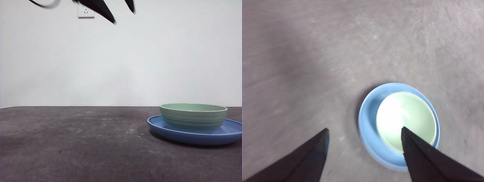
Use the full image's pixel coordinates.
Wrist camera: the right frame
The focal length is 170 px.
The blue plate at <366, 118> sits 11.1 in from the gripper's fingertips.
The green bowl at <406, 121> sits 13.0 in from the gripper's fingertips.
